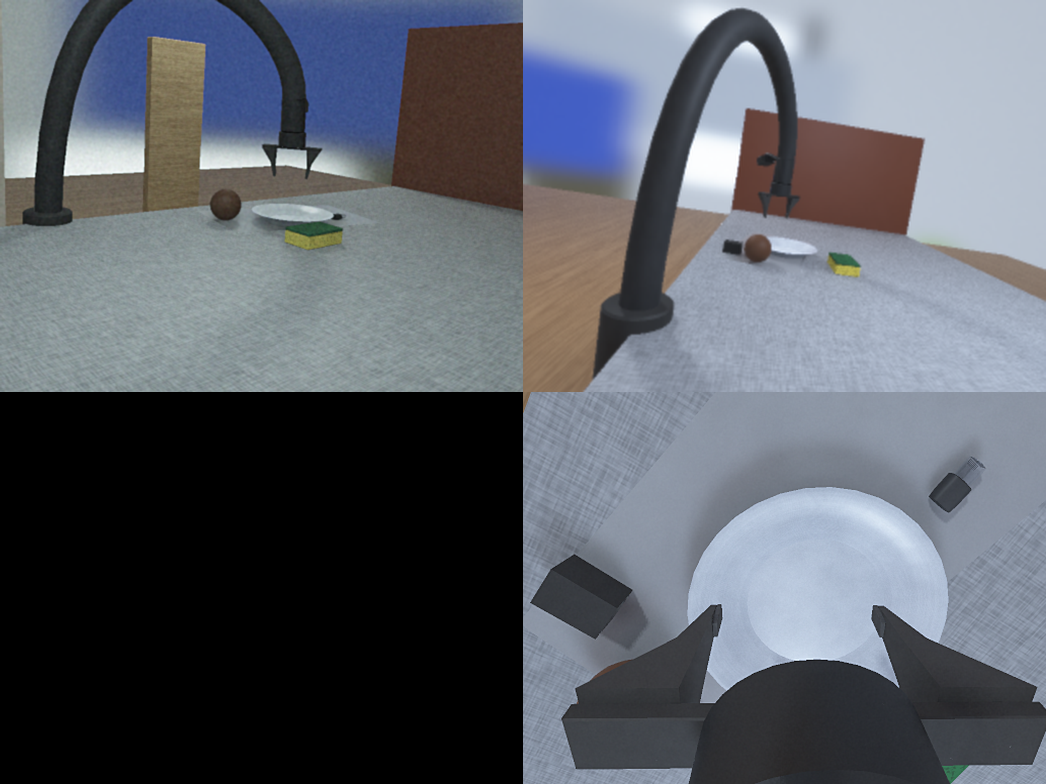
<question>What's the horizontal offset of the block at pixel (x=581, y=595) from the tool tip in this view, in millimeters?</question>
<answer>132 millimeters left.</answer>
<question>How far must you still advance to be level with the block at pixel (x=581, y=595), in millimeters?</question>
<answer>59 millimeters.</answer>
